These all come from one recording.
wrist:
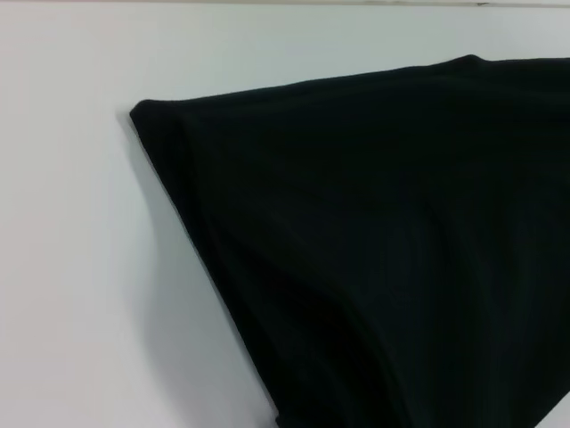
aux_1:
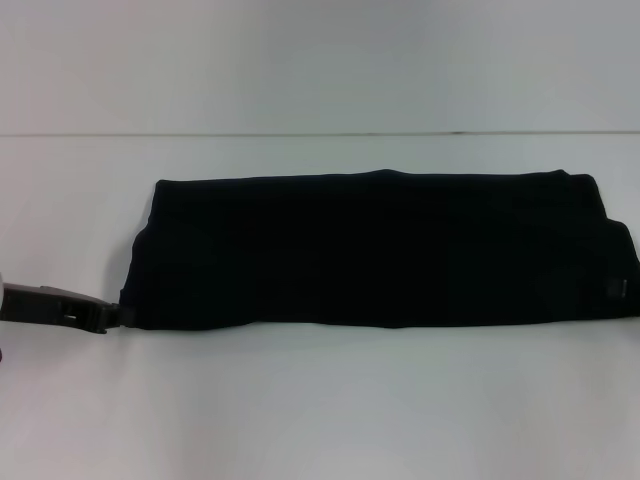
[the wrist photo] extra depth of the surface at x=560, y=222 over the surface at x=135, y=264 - 12 centimetres.
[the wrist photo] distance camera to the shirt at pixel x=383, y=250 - 28 centimetres.
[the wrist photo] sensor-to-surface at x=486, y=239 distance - 32 centimetres.
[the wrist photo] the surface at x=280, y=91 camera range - 33 centimetres.
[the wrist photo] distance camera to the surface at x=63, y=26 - 30 centimetres.
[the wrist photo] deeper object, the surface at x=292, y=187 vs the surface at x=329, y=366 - The surface at x=292, y=187.
